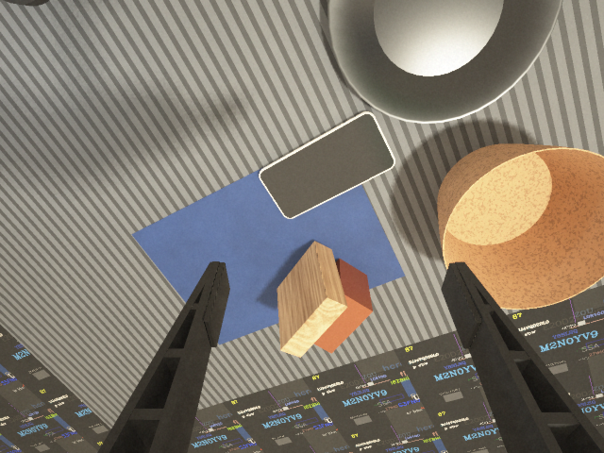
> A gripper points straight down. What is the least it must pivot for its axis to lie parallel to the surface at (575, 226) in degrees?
Approx. 12°
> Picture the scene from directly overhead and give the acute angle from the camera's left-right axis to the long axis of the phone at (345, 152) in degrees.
Approx. 30°
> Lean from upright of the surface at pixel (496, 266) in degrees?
Approx. 12°
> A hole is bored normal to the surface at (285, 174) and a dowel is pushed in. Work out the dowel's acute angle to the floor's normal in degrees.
Approx. 0°
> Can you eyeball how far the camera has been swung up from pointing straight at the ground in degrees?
Approx. 26°
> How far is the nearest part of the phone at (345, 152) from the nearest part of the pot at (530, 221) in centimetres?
Approx. 6.4 cm
